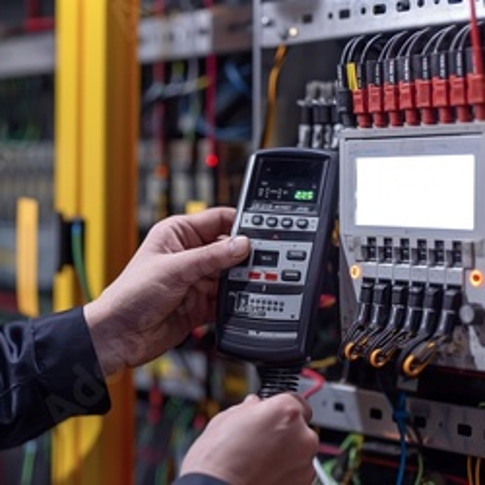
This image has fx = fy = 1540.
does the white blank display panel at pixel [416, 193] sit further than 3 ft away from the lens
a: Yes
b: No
a
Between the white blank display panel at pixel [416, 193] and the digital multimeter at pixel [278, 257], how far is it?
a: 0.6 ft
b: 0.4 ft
b
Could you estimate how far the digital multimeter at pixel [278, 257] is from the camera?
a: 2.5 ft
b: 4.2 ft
b
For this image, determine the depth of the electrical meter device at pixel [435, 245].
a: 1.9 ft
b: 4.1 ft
b
